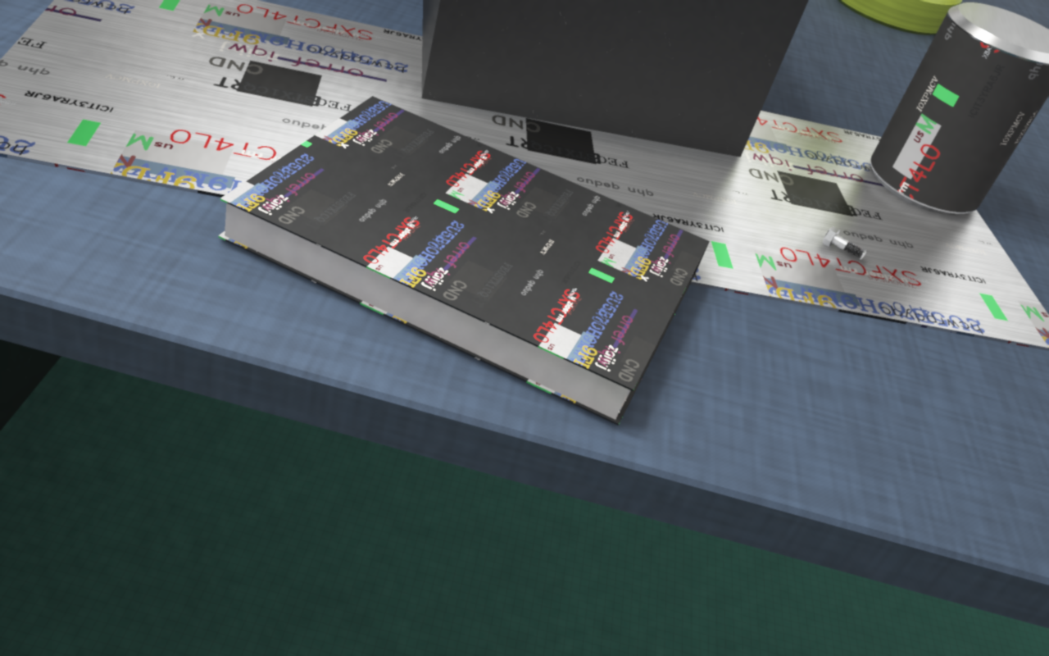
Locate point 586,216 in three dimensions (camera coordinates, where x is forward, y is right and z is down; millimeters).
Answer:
(472, 30, -54)

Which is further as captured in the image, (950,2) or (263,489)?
(263,489)

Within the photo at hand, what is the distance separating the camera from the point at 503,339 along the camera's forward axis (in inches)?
15.61

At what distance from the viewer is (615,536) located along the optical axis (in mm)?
1376

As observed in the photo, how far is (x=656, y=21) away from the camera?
547mm

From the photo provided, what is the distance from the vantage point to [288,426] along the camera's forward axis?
1385 millimetres

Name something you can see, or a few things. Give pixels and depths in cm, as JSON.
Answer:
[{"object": "book", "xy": [473, 251], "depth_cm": 42.8}]

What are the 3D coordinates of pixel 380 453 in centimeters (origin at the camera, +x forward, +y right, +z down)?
(138.8, -20.4, 17.8)

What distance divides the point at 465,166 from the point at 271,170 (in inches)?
3.73

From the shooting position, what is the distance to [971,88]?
56.4 cm

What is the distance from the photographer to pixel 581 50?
0.555 metres

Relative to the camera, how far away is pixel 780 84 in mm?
722

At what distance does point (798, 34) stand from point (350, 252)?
0.550m

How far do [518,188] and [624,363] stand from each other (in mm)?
125

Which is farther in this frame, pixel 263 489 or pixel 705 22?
pixel 263 489

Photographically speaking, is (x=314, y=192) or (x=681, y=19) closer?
(x=314, y=192)

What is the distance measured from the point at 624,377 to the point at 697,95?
0.256 meters

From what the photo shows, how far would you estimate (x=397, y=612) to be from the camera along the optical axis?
3.939 feet
